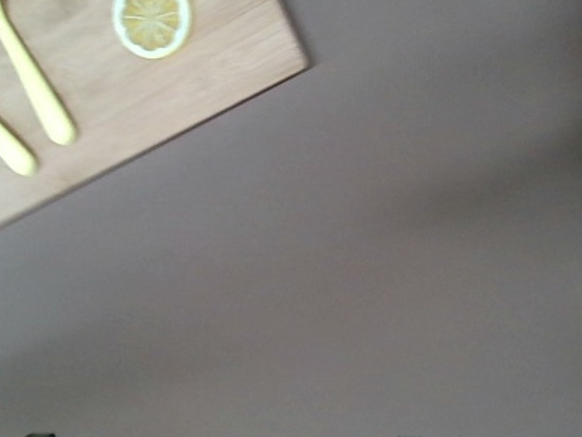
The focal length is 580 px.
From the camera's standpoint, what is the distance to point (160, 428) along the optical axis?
55.5 centimetres

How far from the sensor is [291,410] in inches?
20.73

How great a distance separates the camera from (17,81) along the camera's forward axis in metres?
0.45

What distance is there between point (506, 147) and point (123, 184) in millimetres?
303

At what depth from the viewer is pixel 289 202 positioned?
46.6 centimetres

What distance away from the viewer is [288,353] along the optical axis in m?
0.51

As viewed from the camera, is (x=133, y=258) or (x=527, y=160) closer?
(x=527, y=160)

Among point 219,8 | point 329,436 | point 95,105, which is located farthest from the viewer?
point 329,436

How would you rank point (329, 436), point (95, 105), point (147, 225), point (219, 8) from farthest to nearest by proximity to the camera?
point (329, 436) → point (147, 225) → point (95, 105) → point (219, 8)

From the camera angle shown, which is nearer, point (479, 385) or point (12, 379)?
point (479, 385)

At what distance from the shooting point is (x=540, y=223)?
1.454 ft

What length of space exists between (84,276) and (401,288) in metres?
0.28

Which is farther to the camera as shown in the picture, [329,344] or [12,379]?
[12,379]

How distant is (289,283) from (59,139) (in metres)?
0.22

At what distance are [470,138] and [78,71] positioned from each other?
0.987 feet

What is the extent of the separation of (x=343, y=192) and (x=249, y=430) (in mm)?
250

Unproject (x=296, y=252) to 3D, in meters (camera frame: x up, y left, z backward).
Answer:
(-0.028, -0.005, -0.478)

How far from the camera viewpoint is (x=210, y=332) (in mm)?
514

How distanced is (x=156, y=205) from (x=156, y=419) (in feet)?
0.72

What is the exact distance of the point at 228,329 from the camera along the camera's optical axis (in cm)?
51.1

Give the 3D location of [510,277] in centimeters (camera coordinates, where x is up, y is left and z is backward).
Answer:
(-4.7, -17.3, -45.9)

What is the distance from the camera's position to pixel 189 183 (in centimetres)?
47.4

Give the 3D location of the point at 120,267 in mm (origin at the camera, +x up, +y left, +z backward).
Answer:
(-43, 151, -507)
